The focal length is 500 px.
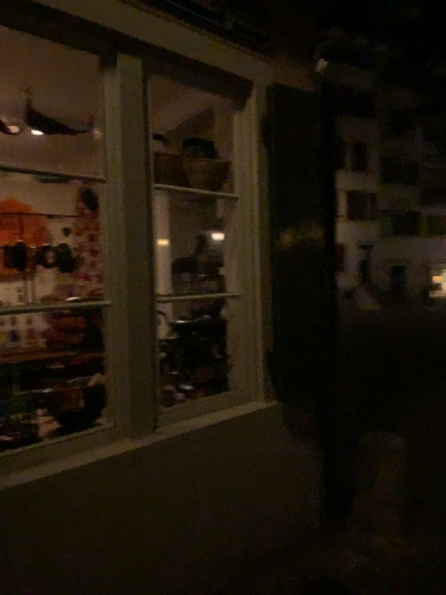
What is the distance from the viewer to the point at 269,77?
2.44 metres

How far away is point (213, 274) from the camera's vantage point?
8.63 ft

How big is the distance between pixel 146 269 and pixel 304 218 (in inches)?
36.4

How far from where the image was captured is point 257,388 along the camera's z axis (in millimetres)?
2434

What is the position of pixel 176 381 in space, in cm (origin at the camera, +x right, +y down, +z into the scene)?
(-21, 42, 235)

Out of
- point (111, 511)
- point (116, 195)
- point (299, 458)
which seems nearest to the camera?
point (111, 511)

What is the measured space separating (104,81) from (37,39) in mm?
713

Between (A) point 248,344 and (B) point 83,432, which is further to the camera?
(A) point 248,344

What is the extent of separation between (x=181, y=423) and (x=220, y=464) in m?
0.28

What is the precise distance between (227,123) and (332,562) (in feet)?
7.90

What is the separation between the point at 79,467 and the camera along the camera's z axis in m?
1.71

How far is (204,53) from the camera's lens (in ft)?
7.08

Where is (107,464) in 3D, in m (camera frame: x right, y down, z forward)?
(-0.41, 0.62, 1.79)

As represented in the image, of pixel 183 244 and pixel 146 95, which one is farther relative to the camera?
pixel 183 244

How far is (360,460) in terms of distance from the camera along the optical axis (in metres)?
2.72

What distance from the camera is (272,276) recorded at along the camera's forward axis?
2412mm

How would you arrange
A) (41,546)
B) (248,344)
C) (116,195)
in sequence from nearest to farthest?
(41,546) < (116,195) < (248,344)

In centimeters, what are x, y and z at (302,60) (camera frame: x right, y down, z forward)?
(43, -123, 266)

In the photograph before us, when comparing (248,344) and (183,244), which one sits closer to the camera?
(248,344)

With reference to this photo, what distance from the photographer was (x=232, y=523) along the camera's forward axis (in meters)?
2.25

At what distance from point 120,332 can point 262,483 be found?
1048mm

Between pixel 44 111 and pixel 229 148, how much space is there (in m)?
1.25

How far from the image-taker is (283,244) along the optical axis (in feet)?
7.95
